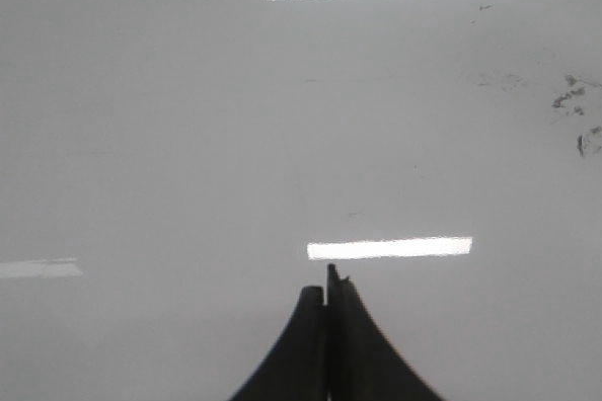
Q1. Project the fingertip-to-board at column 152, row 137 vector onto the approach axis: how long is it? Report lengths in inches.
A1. Close to 9.5 inches.

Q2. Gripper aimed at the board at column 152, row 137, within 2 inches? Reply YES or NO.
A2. NO.

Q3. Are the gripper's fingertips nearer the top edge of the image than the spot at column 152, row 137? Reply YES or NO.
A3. NO.

